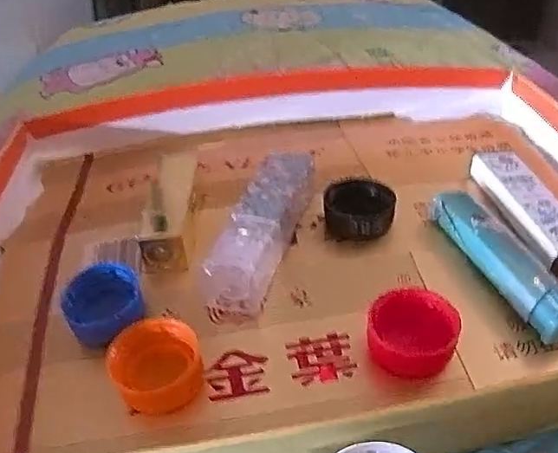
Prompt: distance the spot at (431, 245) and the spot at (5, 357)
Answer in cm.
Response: Roughly 17.5 centimetres

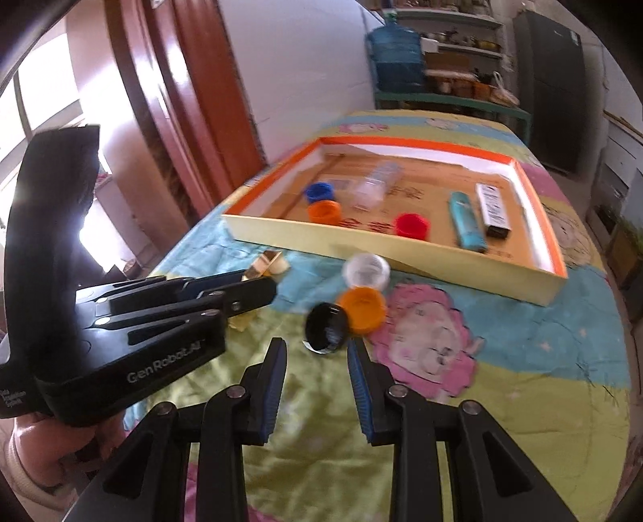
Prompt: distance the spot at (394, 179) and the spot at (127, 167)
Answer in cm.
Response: Roughly 62.8 centimetres

